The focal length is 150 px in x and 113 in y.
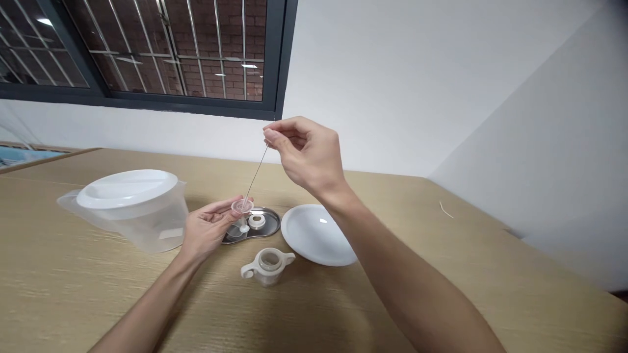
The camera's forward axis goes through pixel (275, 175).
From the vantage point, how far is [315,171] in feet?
0.507

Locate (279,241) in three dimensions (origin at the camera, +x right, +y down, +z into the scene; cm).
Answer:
(1.1, 22.0, 38.3)

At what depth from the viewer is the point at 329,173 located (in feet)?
0.506

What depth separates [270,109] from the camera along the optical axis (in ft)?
2.288

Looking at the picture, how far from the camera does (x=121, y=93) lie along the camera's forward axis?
0.728m

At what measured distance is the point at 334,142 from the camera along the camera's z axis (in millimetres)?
152

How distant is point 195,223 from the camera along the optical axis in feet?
0.781

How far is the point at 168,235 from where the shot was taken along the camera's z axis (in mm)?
381

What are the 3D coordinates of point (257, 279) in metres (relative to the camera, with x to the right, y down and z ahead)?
(-0.034, 0.264, 0.295)

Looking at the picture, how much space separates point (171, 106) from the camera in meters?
0.755

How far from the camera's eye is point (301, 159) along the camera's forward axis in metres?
0.159

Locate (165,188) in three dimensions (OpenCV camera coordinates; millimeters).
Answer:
(-188, 29, 260)
